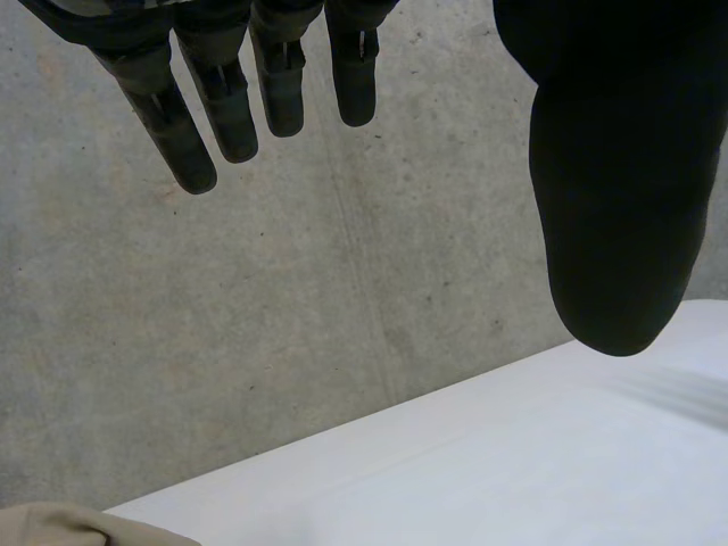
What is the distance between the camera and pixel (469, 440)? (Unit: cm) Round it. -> Roughly 55 centimetres from the viewpoint.
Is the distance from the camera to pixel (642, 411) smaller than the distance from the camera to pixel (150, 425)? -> Yes.
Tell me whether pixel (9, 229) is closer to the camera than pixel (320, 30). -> Yes.
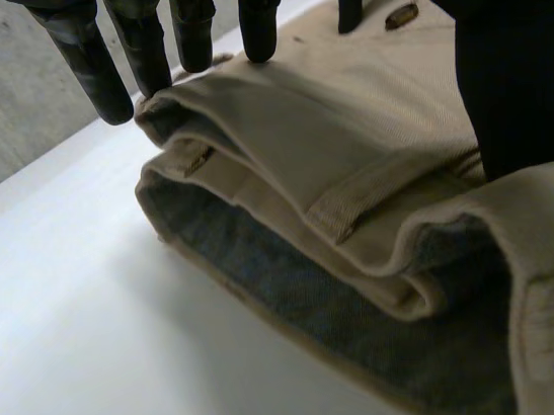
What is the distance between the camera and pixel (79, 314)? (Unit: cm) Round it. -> Roughly 20 centimetres from the viewpoint.
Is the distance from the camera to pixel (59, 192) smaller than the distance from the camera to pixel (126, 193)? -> No.
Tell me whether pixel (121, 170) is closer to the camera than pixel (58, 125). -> Yes.
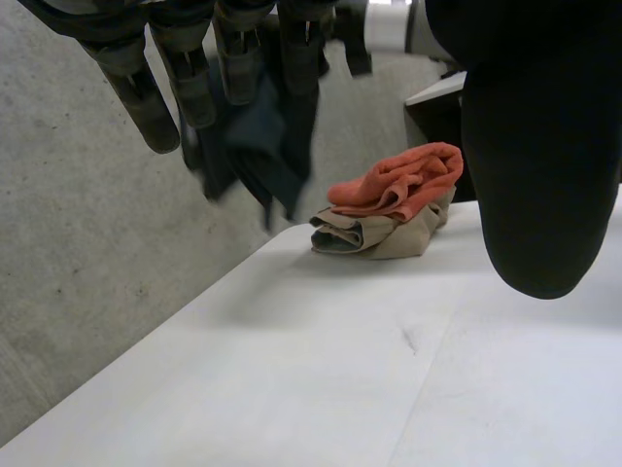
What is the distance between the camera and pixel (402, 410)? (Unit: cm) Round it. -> Roughly 35 centimetres from the viewpoint.
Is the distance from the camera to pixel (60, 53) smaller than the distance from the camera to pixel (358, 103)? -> Yes.
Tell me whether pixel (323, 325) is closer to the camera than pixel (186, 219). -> Yes.
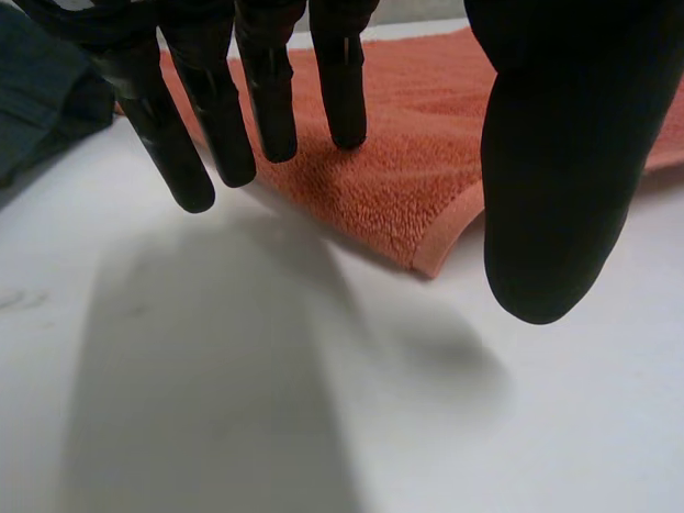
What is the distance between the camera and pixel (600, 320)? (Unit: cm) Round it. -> Roughly 15 centimetres from the viewpoint.
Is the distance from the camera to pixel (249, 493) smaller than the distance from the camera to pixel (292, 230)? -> Yes.
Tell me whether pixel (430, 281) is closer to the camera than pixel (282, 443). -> No.
